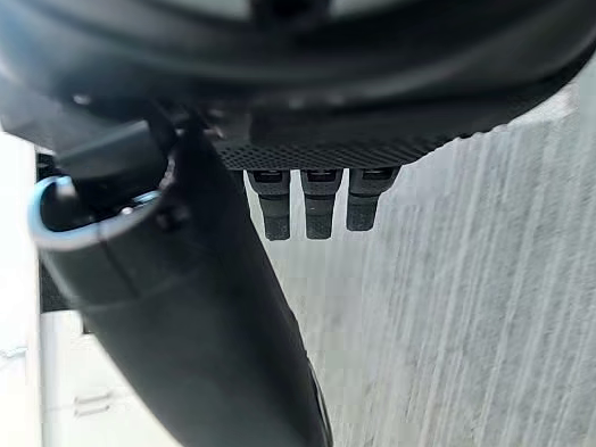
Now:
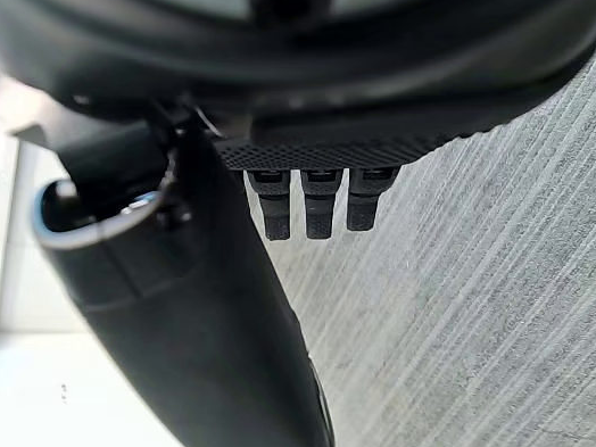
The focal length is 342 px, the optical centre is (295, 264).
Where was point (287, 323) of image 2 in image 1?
on the gripper
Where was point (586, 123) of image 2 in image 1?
[476, 197]
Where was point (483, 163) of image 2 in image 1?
[416, 241]
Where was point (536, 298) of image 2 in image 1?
[496, 345]
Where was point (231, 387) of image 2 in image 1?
on the gripper
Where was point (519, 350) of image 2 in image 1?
[501, 395]
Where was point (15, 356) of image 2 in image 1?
out of view
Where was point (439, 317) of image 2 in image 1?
[430, 379]
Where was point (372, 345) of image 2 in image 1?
[386, 418]
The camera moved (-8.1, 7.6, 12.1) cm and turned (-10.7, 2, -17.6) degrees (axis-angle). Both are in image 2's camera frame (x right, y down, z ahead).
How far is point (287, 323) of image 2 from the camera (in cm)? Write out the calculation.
Same point in image 1: it moves with the camera, so can't triangulate
Depth by eye ≈ 6.3 cm
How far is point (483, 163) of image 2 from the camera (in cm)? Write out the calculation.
Same point in image 1: (416, 241)
Lens distortion: small
Without the rotation = (416, 241) rotated by (10.7, -2, 17.6) degrees = (416, 214)
Shift in x = 416 - 483 = -67 px
Pixels from centre = 416 - 295 = 121 px
Depth = (focal length · move right - pixels from centre · move ahead) / shift = (342 · (-8.1) - 121 · 12.1) / (-67) = (-2770.2 - 1464.1) / (-67) = -4234.3 / (-67) = 63.2 cm
